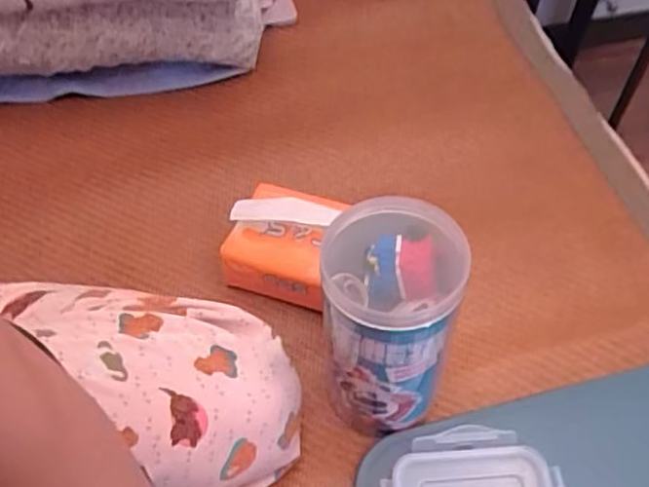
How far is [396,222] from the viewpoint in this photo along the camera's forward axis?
1.552 feet

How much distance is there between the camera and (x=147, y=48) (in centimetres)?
77.6

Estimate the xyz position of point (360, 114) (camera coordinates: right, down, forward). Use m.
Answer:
(0.041, -0.150, 0.784)

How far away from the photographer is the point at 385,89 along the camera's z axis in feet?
2.69

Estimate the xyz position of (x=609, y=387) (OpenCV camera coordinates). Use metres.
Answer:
(0.245, 0.123, 0.579)

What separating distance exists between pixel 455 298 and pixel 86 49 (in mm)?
554

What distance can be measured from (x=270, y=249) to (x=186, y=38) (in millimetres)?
309

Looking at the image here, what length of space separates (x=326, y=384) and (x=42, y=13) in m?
0.49

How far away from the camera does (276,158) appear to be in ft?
2.42

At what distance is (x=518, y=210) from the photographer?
2.352ft

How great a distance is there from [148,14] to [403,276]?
17.93 inches

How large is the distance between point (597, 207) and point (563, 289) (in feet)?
0.40

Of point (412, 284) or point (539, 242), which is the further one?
point (539, 242)

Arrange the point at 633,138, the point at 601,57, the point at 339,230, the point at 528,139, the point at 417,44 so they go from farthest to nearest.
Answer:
1. the point at 601,57
2. the point at 633,138
3. the point at 417,44
4. the point at 528,139
5. the point at 339,230

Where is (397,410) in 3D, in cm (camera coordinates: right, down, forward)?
(5.7, 13.1, 52.8)

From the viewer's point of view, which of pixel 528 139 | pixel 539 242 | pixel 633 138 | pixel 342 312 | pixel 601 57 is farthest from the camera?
pixel 601 57

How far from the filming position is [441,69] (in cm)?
84.0

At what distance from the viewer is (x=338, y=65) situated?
0.85 meters

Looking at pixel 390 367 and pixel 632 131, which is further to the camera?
pixel 632 131

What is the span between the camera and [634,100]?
147.1cm

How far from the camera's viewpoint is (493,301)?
2.121 feet

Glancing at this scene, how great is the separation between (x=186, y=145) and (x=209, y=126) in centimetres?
3.8

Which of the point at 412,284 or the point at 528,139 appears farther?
the point at 528,139
